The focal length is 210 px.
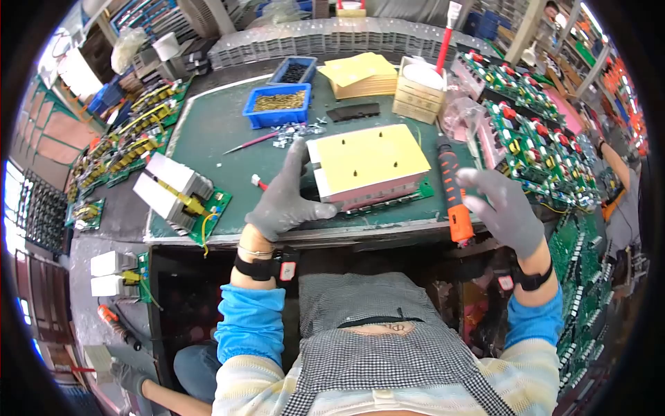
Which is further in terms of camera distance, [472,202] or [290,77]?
[290,77]

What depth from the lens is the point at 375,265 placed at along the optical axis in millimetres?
651

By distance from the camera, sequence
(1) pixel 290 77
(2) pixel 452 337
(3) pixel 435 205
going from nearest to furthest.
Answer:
(2) pixel 452 337 → (3) pixel 435 205 → (1) pixel 290 77

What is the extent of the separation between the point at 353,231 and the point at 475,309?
27.35 inches

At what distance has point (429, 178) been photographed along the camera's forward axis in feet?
1.298

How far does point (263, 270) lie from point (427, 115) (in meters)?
0.464

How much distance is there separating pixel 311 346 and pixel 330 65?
1.930 feet

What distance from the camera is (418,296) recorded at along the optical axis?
452 millimetres

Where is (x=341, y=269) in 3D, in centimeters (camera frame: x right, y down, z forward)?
(3.1, 18.1, 58.0)

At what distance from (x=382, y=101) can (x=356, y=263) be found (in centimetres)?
44.7

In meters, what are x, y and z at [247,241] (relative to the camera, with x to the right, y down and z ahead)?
(-0.128, 0.055, 0.306)

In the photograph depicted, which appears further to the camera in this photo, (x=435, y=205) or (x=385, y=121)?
(x=385, y=121)

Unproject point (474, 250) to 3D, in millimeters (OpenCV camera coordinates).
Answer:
(489, 154, 593)

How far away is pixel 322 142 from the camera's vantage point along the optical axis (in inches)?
12.83

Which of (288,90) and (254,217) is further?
(288,90)

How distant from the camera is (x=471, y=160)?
409 millimetres

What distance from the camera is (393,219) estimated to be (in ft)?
1.209

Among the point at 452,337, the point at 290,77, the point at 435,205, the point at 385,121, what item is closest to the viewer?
the point at 452,337

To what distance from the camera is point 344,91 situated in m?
0.466

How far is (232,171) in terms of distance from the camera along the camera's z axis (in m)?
0.426

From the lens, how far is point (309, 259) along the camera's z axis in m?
0.602

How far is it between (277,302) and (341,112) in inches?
16.44

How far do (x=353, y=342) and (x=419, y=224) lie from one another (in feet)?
0.762
